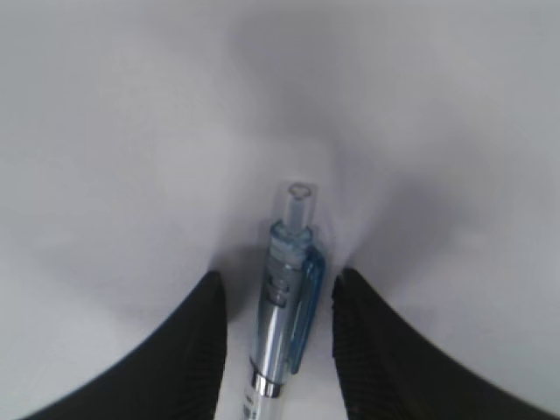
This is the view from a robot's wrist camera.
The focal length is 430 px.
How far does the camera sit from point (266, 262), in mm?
111 mm
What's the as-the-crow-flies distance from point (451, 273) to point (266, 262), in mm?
50 mm
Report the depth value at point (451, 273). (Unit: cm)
11.6 cm
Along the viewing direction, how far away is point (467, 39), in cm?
9.0 cm
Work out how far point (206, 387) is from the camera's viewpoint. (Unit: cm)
9.2 cm
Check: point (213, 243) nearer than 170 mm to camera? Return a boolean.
true
